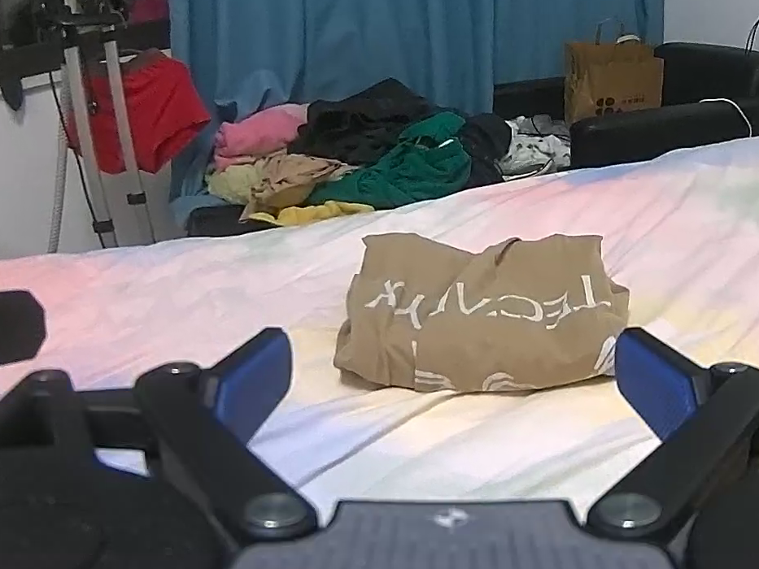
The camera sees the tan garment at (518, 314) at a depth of 19.7 inches.
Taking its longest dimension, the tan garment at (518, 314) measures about 9.4 inches.
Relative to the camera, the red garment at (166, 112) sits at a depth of 55.2 inches.
